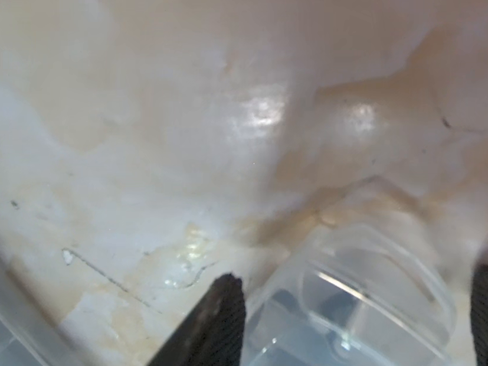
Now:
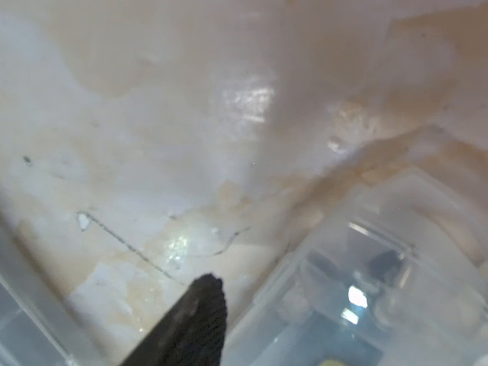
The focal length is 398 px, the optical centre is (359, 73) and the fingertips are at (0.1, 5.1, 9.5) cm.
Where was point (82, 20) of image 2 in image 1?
[52, 88]
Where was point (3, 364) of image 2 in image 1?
out of view
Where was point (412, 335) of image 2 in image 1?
out of view
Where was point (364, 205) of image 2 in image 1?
[321, 248]
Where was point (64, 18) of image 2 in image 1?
[36, 85]
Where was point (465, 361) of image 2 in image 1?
out of view
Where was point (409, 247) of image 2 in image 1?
[361, 287]
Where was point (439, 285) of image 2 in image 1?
[389, 323]
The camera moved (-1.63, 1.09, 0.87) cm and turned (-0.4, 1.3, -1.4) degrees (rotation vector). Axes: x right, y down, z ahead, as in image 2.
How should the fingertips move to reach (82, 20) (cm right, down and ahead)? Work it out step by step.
Match in image 1: (52, 88)
Lens distortion: small, but non-square pixels can throw off triangulation
Depth ≈ 8.1 cm
Right of the camera = (x - centre x) * depth / focal length = (82 - 359) * 8.1 / 398 = -5.6 cm
Down from the camera = (y - centre y) * depth / focal length = (20 - 73) * 8.1 / 398 = -1.1 cm
From the fingertips = (right, down, depth) - fingertips = (-5.6, -1.1, 8.1) - (0.1, 5.1, 9.5) = (-5.7, -6.2, -1.4) cm
If I closed now, would that point be between the fingertips? no
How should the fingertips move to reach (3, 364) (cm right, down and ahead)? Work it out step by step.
Match in image 1: out of view, so can't triangulate
Depth ≈ 12.3 cm
Right of the camera ≈ -11.0 cm
Down from the camera ≈ 8.4 cm
From the fingertips = (right, down, depth) - fingertips = (-11.0, 8.4, 12.3) - (0.1, 5.1, 9.5) = (-11.1, 3.3, 2.8) cm
If I closed now, would that point be between the fingertips? no
